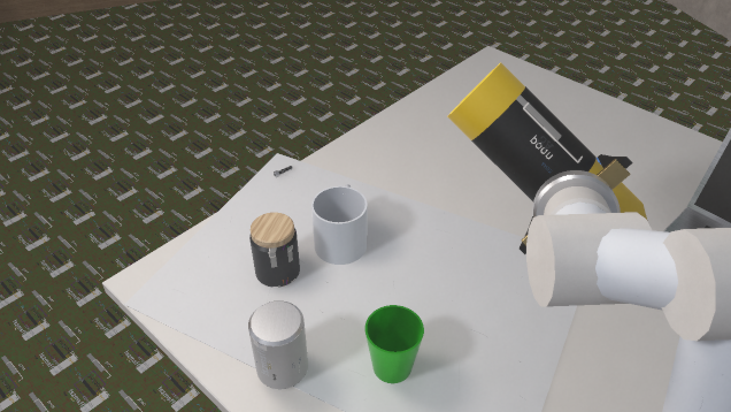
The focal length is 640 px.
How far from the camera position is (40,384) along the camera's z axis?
75.72 inches

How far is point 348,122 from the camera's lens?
2.924 m

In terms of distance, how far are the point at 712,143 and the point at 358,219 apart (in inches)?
32.11

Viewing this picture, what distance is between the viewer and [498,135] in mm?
714

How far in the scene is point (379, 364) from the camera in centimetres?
87.3

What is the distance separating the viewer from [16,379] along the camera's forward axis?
193.7 cm

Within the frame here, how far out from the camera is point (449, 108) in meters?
1.416

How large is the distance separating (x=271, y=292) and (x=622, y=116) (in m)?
0.874

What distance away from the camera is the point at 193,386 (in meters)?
1.922

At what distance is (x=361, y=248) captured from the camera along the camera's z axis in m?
1.069

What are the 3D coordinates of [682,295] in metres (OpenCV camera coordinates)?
(0.210, 0.059, 0.423)

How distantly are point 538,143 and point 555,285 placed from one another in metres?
0.267

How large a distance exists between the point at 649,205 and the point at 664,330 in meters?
0.292

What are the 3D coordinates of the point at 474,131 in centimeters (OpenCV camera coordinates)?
(12.5, -8.5, 72.9)

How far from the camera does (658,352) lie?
37.31 inches

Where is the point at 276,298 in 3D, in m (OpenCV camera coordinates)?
(-0.142, 0.147, 1.018)
